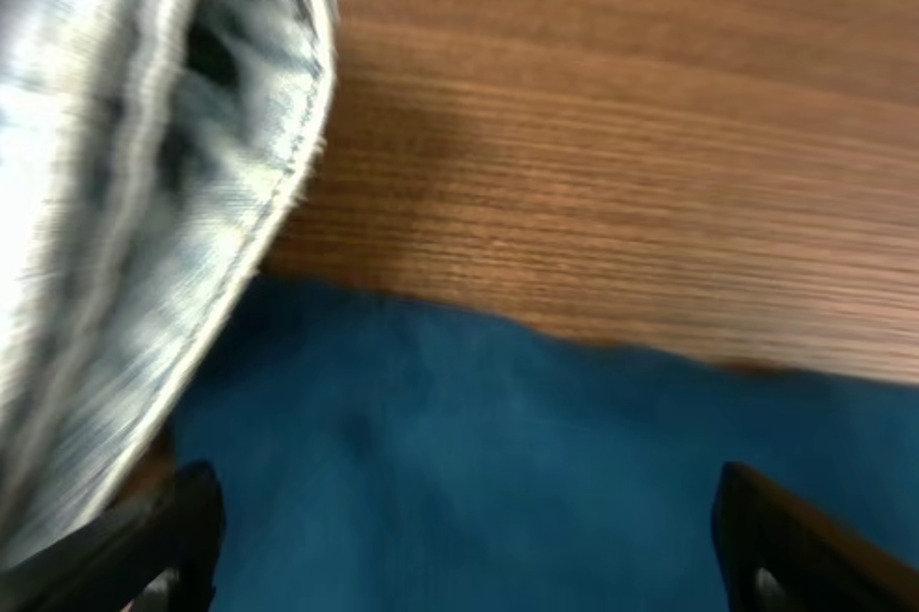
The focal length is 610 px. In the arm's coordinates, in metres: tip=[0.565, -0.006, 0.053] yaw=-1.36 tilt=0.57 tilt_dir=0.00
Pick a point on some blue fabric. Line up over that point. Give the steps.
Blue fabric: at (466, 462)
Spot straight below the gripper: (438, 433)
Gap right in the image ≈ 0.007 m
Gap up in the image ≈ -0.007 m
Image right, in the arm's axes = (cos(yaw), sin(yaw)) = (cos(-1.36), sin(-1.36)) = (0.209, -0.978)
Image up, in the arm's axes = (-sin(yaw), cos(yaw)) = (0.978, 0.209)
Move = gap right · image right + gap up · image up = 0.007 · (0.209, -0.978) + (-0.007) · (0.978, 0.209) = (-0.005, -0.008) m
Target = tip + move = (0.565, -0.006) + (-0.005, -0.008) = (0.560, -0.014) m
Length of the move = √((-0.005)² + (-0.008)²) = 0.009 m
Lined up before moving (within 0.02 m)? 0.009 < 0.02, so yes
